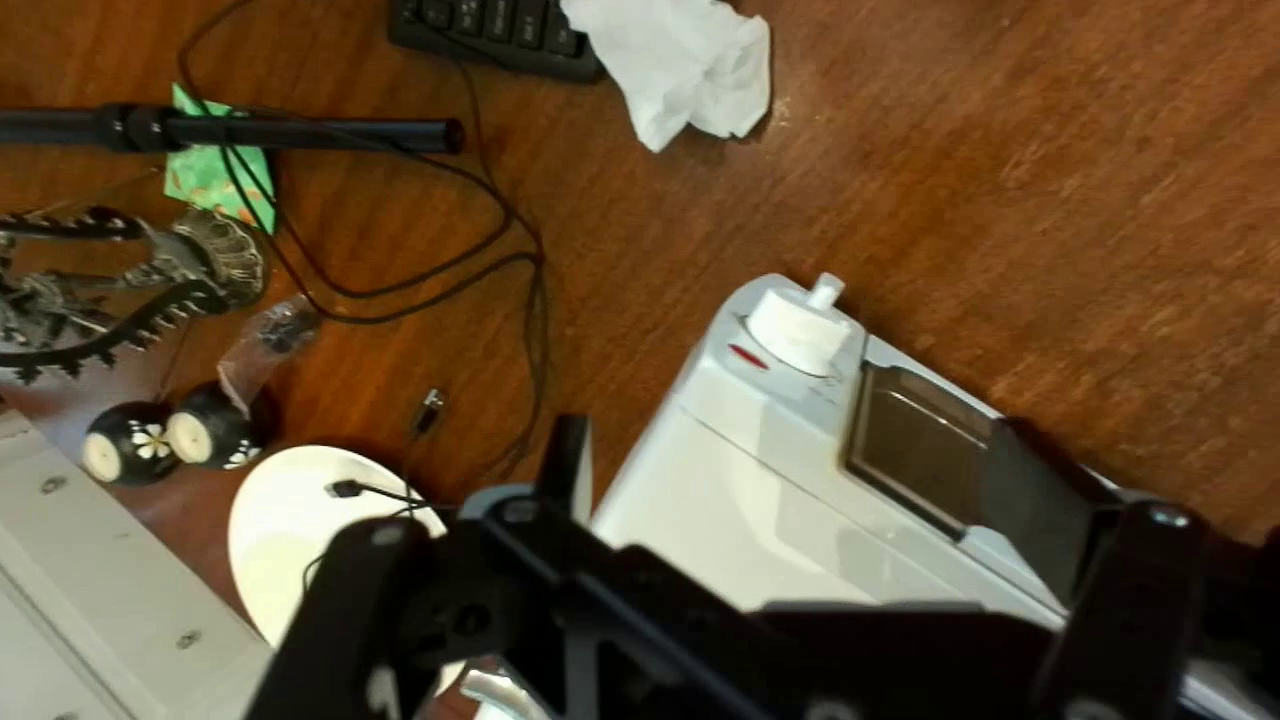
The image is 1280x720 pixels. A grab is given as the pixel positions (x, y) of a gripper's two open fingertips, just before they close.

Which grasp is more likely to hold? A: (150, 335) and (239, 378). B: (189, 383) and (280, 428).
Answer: B

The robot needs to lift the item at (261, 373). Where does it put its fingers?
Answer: [[197, 380], [279, 409]]

